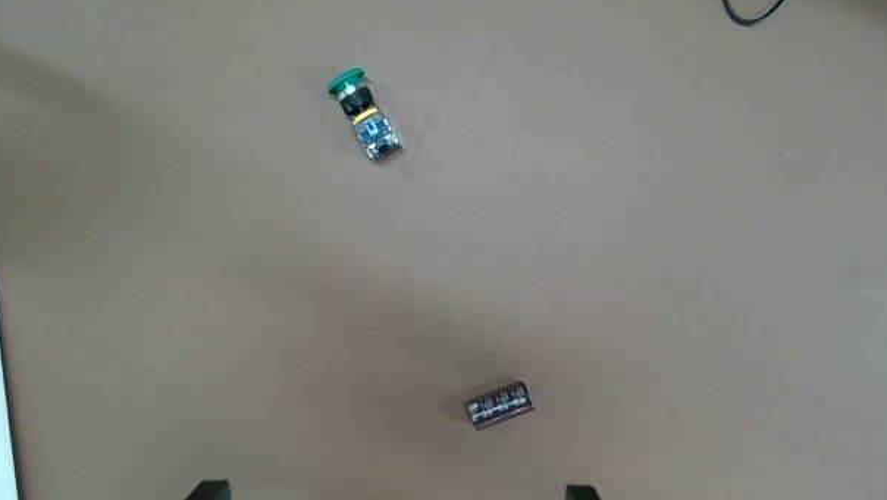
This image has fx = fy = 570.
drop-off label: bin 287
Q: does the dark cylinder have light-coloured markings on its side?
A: yes, it has pale printed markings along its side.
Q: You're trying to reach the green-capped button @ <360, 113>. Move left or right?
A: left
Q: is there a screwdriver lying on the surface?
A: no, there's no screwdriver in view.
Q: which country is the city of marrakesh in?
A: morocco
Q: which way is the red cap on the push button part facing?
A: the cap on that part is actually green, and it points toward the upper left.
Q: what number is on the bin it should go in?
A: bin 287
